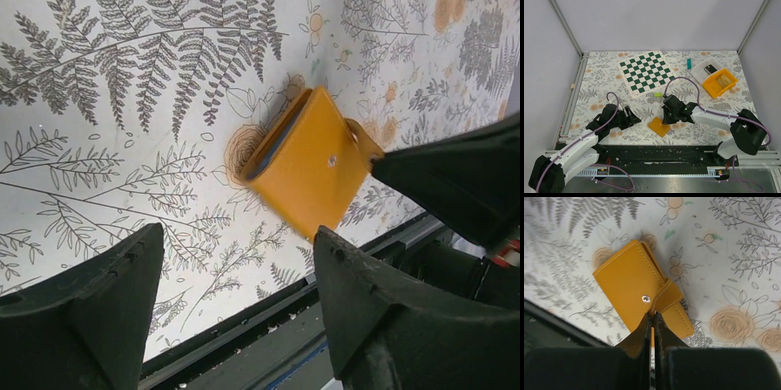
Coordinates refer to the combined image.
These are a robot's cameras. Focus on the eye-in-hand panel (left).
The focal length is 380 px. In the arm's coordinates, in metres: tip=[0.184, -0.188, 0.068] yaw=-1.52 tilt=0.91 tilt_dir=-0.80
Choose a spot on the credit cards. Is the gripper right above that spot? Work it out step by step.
Credit cards: at (276, 144)
Where the gripper would land: (155, 194)
Error right in the picture: about 0.079 m
Error up in the picture: about 0.015 m
Picture right, in the arm's axes = (cos(yaw), sin(yaw)) = (cos(-1.52), sin(-1.52)) = (0.051, -0.999)
Picture up, in the arm's axes = (-sin(yaw), cos(yaw)) = (0.999, 0.051)
Move = error right * picture right + error up * picture up = 0.079 * (0.051, -0.999) + 0.015 * (0.999, 0.051) = (0.019, -0.078) m
Target = tip + move = (0.184, -0.188) + (0.019, -0.078) = (0.203, -0.266) m
Length of the move = sqrt(0.019^2 + (-0.078)^2) = 0.080 m
Lined up (within 0.02 m)? 0.080 >= 0.02, so no
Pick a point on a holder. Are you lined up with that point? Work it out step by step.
Holder: at (310, 167)
Where the gripper would land: (155, 194)
Error right in the picture: about 0.103 m
Error up in the picture: about -0.003 m
Picture right, in the arm's axes = (cos(yaw), sin(yaw)) = (cos(-1.52), sin(-1.52)) = (0.051, -0.999)
Picture up, in the arm's axes = (-sin(yaw), cos(yaw)) = (0.999, 0.051)
Move = error right * picture right + error up * picture up = 0.103 * (0.051, -0.999) + (-0.003) * (0.999, 0.051) = (0.002, -0.103) m
Target = tip + move = (0.184, -0.188) + (0.002, -0.103) = (0.186, -0.291) m
Length of the move = sqrt(0.002^2 + (-0.103)^2) = 0.103 m
Lined up (within 0.02 m)? 0.103 >= 0.02, so no
